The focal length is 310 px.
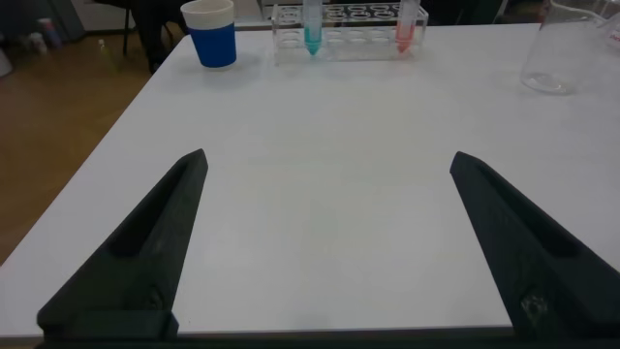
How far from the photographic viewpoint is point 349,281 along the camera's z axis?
236 mm

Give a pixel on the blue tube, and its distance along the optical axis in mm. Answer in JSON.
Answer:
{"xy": [312, 27], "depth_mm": 480}

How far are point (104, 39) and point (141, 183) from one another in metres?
3.086

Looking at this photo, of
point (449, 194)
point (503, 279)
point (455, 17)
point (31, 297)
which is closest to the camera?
point (503, 279)

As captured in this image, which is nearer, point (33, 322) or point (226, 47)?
point (33, 322)

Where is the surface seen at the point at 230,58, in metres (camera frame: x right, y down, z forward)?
(-0.118, -0.182, 0.496)

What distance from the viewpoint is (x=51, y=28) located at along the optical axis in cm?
245.7

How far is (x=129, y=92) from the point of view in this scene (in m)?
1.958

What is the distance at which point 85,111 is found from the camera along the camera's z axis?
180.7 centimetres

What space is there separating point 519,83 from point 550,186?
21.7cm

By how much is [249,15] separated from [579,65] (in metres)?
1.933

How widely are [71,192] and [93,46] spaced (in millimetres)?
2924

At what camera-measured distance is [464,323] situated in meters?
0.212

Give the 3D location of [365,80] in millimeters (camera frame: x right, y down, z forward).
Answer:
(91, -138, 466)

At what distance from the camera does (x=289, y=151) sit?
0.349m

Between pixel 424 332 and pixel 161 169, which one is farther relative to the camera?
pixel 161 169

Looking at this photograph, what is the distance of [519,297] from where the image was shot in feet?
0.318

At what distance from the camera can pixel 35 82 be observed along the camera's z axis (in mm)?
2103
